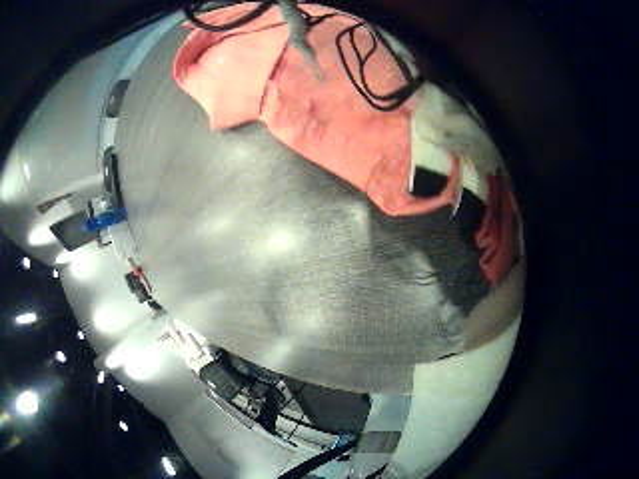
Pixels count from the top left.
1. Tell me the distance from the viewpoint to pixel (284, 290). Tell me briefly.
The z-distance from the camera to pixel (284, 290) is 0.153 m.
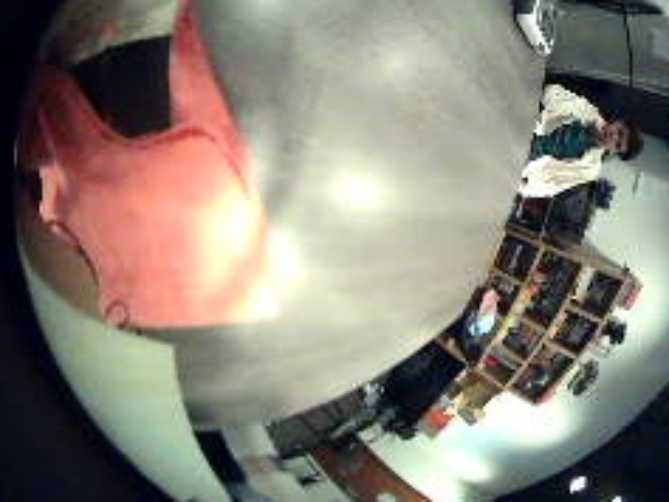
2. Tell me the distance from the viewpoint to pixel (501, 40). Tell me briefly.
The z-distance from the camera to pixel (501, 40) is 0.138 m.
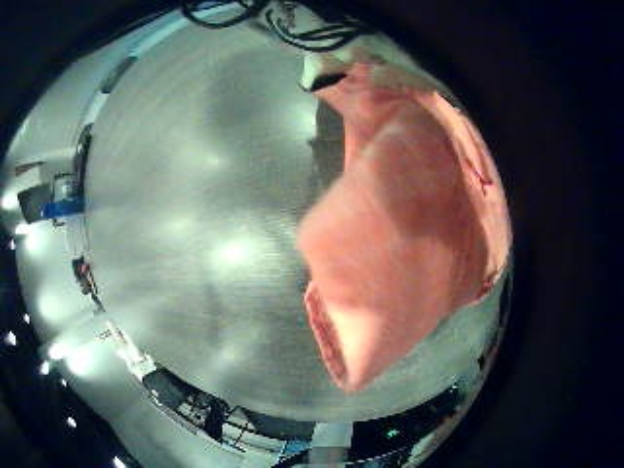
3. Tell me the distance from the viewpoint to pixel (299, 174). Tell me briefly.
The z-distance from the camera to pixel (299, 174) is 0.079 m.
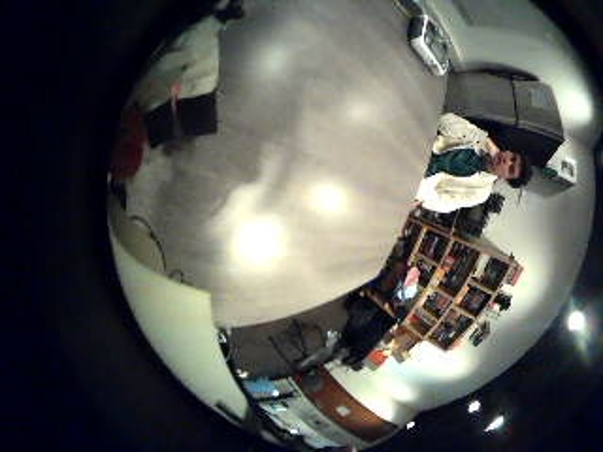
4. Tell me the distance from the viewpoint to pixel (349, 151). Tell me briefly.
The z-distance from the camera to pixel (349, 151) is 0.229 m.
